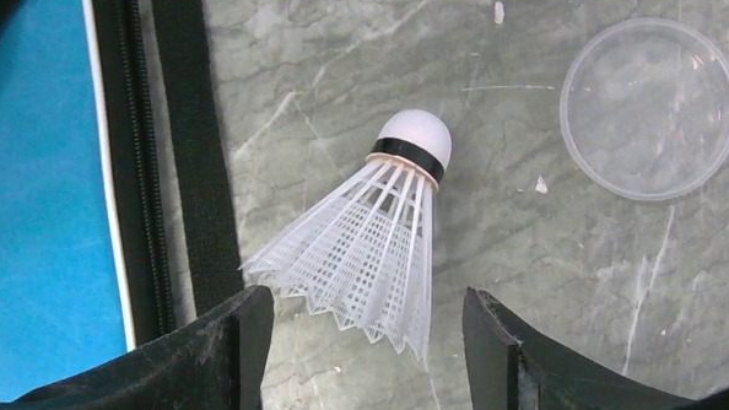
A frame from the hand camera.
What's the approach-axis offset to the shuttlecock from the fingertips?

14 millimetres

